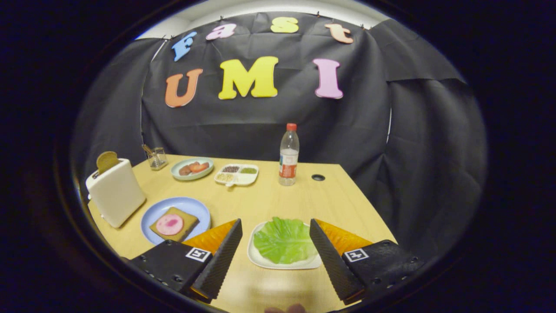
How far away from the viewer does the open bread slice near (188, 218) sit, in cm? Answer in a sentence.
From the lens, the open bread slice near (188, 218) is about 24.4cm away.
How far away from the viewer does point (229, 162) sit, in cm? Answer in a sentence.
From the lens, point (229, 162) is about 67.0cm away.
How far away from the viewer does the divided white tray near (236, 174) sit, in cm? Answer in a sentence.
From the lens, the divided white tray near (236, 174) is about 52.0cm away.
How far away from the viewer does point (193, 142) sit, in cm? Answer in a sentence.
From the lens, point (193, 142) is about 77.9cm away.
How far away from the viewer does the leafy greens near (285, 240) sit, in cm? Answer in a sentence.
From the lens, the leafy greens near (285, 240) is about 22.3cm away.
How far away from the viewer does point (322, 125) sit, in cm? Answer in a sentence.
From the lens, point (322, 125) is about 76.1cm away.
